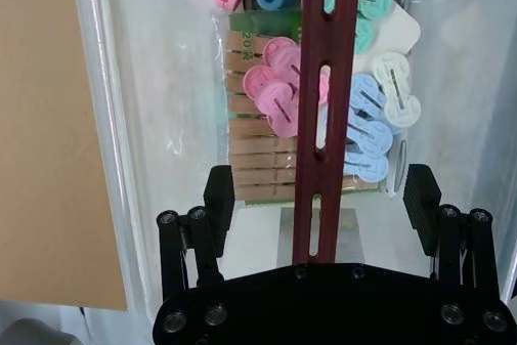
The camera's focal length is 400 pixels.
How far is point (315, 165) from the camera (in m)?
0.163
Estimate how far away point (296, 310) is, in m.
0.110
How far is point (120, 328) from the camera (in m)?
0.709
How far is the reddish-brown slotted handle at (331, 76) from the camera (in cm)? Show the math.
True size ≈ 1.9 cm
Endpoints: (301, 75), (350, 77)
Size in the image = sqrt((350 - 301)^2 + (77 - 75)^2) = 49 px
Distance from the camera = focal length * true size / size in the image = 400 * 1.9 / 49 = 15.5 cm
